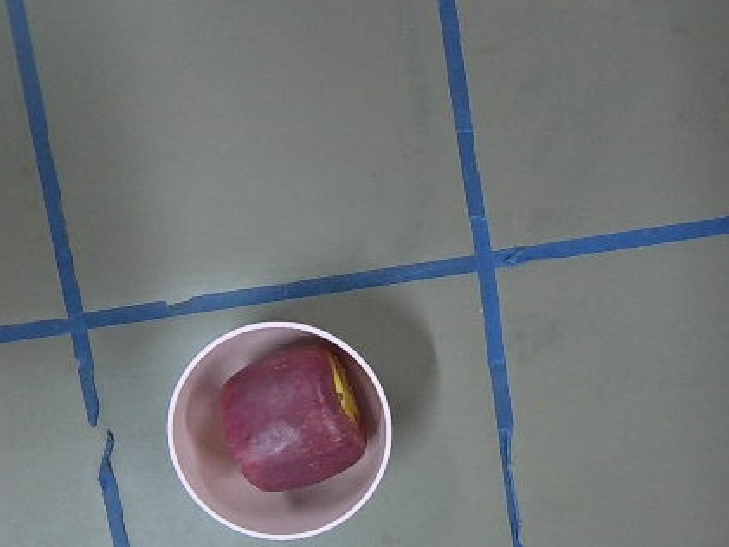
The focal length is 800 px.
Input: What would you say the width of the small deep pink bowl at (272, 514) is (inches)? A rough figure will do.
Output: 5 in
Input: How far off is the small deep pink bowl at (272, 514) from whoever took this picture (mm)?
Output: 446 mm
